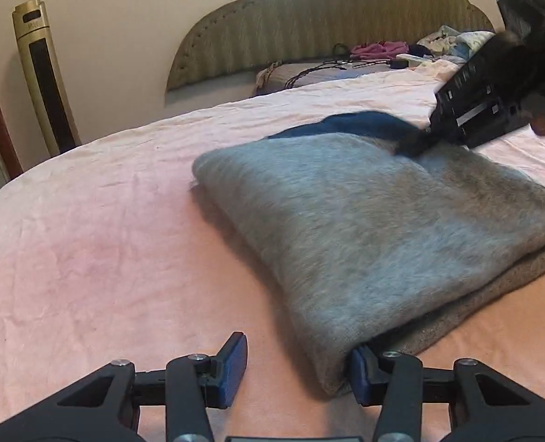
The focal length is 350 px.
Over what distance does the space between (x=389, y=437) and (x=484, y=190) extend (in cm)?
19.4

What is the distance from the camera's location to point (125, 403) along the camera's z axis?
0.07m

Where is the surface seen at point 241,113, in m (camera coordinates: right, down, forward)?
(-0.055, -0.185, 0.579)

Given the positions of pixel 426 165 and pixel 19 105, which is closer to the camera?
pixel 426 165

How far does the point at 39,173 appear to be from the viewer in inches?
21.72

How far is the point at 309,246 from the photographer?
169 millimetres

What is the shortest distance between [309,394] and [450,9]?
2204mm

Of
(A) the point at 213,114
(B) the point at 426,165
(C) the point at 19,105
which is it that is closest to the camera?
(B) the point at 426,165

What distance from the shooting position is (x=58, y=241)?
303 mm

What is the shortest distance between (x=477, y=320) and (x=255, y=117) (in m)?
0.47

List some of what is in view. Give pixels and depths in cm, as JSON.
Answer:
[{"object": "padded headboard", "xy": [336, 17], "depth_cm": 140.4}, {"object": "folded grey garment", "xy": [372, 227], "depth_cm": 17.6}, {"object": "gold tower fan", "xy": [43, 77], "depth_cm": 93.5}, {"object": "pink bedspread", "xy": [87, 236], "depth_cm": 30.0}]

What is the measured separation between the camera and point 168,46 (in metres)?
1.25

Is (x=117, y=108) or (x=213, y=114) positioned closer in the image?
(x=213, y=114)

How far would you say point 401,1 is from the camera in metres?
1.46

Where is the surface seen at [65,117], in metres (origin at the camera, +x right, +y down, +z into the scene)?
(-0.728, -0.380, 1.035)

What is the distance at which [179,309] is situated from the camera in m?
0.20

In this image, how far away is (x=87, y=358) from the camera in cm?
17.1

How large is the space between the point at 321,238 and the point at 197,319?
8.3cm
